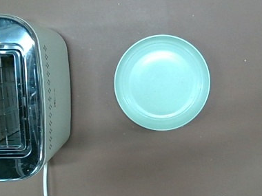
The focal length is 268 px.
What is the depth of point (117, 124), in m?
0.59
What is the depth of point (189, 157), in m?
0.60
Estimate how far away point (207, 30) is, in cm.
56.7
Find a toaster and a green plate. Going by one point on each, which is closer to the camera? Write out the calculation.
Toaster: pixel (50, 100), depth ≈ 42.4 cm
Green plate: pixel (163, 82), depth ≈ 57.1 cm
Depths: 42.4 < 57.1
Answer: toaster
